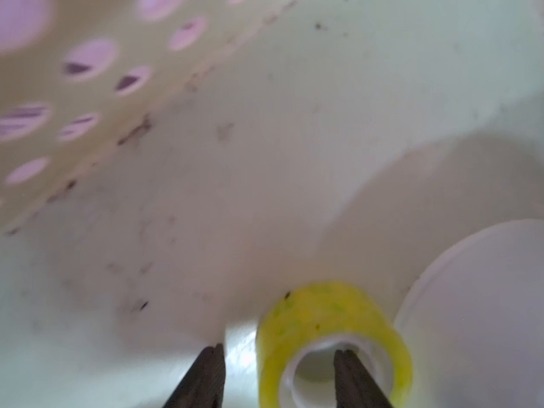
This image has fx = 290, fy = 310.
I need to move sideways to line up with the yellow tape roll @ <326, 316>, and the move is 1.3 cm right.
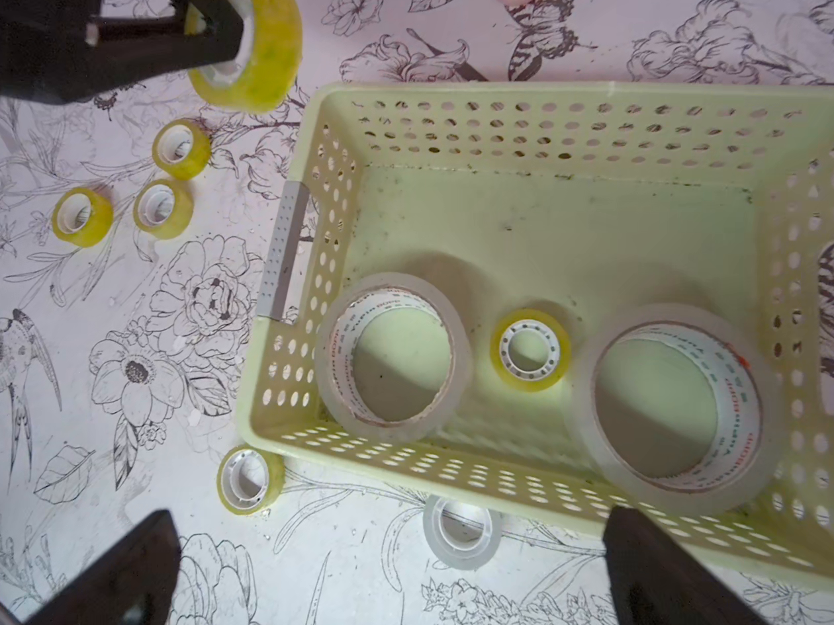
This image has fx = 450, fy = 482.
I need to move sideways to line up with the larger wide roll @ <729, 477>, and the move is 16.4 cm right.
